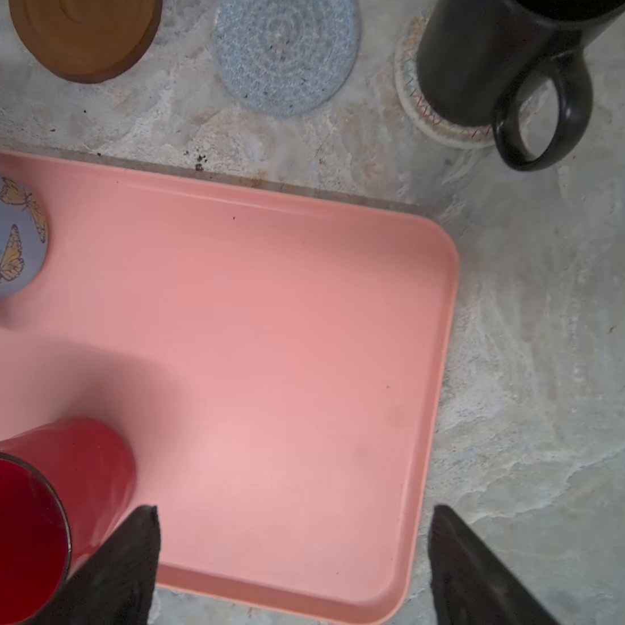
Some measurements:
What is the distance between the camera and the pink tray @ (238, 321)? 279 millimetres.
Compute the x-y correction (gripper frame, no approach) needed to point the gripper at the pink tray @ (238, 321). Left by 32 millimetres; down by 45 millimetres.
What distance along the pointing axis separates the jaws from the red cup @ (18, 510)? 120 millimetres.
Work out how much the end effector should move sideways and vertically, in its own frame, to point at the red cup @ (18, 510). Left by 184 millimetres; down by 148 millimetres.
